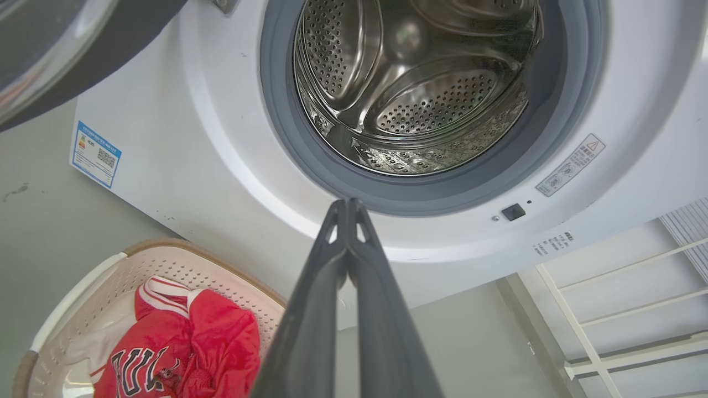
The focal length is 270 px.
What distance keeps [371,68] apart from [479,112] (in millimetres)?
294

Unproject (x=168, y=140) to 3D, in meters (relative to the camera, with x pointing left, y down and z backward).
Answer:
(0.245, -0.070, -0.362)

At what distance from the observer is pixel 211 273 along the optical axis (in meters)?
0.41

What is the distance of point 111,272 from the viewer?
31.3 centimetres

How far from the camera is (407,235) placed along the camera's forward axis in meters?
0.42

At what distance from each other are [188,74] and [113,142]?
191 millimetres

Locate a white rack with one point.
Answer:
(574, 319)

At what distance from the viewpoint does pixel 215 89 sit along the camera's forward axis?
32.6cm

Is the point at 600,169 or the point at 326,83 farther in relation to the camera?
the point at 326,83

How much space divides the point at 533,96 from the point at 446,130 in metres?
0.42

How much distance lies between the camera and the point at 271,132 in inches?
13.89

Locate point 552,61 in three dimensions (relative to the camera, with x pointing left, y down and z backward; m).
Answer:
(-0.207, -0.134, -0.271)

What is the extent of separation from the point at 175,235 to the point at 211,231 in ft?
0.30

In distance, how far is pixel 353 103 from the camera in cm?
72.2

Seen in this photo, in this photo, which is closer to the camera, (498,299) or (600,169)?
(600,169)

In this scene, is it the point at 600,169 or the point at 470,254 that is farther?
the point at 470,254

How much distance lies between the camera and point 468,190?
35.7cm

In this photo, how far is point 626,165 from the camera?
0.28m
